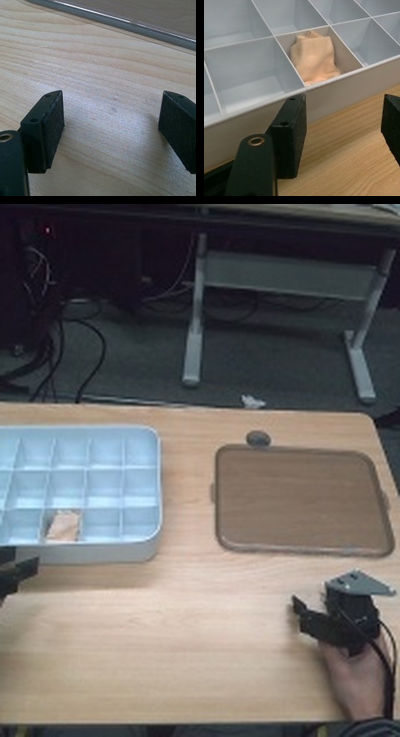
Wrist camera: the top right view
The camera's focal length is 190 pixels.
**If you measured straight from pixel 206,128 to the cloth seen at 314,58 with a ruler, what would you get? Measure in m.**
~0.114 meters.

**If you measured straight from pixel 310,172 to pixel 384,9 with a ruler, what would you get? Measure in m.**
~0.246 meters.

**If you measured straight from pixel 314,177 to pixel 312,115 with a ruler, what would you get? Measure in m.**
~0.055 meters.

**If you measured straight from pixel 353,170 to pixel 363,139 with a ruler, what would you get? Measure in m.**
~0.034 meters.

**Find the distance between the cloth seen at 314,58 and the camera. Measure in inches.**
~7.3 inches.

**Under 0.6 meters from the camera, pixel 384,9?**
Yes.

